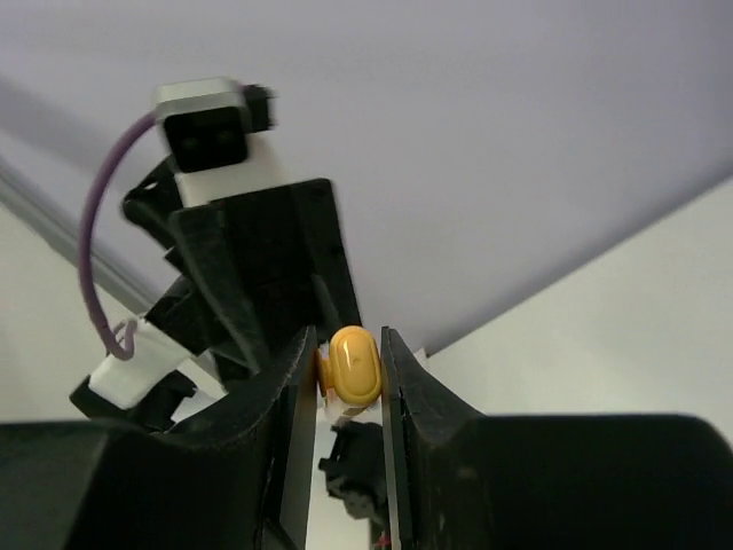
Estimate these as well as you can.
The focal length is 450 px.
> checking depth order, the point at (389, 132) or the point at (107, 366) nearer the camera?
point at (107, 366)
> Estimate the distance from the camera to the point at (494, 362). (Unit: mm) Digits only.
641
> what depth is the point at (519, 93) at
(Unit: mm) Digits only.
580
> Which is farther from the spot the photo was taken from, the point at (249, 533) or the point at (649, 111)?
point at (649, 111)
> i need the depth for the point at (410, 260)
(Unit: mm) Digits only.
708
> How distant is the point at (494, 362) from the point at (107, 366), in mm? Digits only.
482
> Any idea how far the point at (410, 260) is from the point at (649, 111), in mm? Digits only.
378
